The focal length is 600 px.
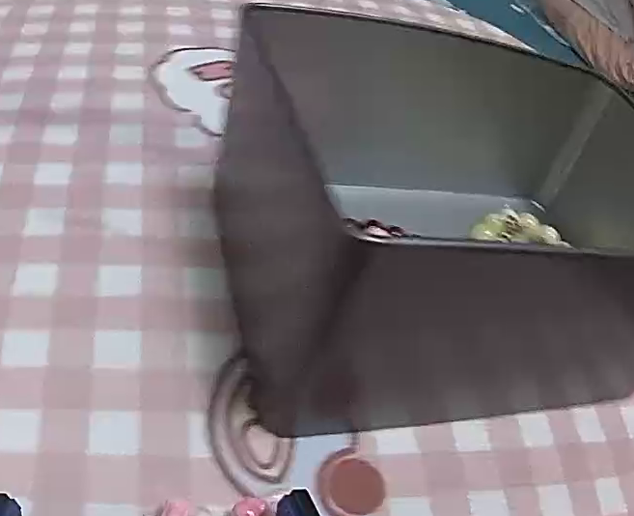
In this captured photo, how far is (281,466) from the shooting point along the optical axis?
14.0 centimetres

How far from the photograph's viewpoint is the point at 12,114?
21.1 centimetres

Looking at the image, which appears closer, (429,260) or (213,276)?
(429,260)

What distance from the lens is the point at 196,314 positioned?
0.540 feet

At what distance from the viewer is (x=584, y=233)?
0.742 feet

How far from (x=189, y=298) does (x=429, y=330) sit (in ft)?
0.250

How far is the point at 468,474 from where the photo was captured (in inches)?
6.04

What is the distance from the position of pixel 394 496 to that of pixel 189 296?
8.0cm

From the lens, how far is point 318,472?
14.2 centimetres

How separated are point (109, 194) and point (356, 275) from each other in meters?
0.117

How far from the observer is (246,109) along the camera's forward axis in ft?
0.487

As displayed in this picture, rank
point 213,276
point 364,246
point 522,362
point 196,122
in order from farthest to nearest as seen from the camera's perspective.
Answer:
point 196,122, point 213,276, point 522,362, point 364,246

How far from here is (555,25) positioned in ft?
4.660

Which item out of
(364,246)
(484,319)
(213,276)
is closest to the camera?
(364,246)

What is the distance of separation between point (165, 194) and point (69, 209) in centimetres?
3.2

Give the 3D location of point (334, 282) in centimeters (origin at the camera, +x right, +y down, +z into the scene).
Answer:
(0.3, 0.4, 10.6)

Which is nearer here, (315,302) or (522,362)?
(315,302)

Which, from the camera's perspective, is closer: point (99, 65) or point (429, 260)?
point (429, 260)

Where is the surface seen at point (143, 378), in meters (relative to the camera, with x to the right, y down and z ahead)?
(-0.044, 0.031, 0.146)

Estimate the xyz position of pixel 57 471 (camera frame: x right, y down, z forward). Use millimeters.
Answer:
(-59, 49, 122)

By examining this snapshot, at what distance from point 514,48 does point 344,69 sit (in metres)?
0.062

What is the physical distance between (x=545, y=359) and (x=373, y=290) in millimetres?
68

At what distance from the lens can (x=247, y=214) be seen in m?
0.155
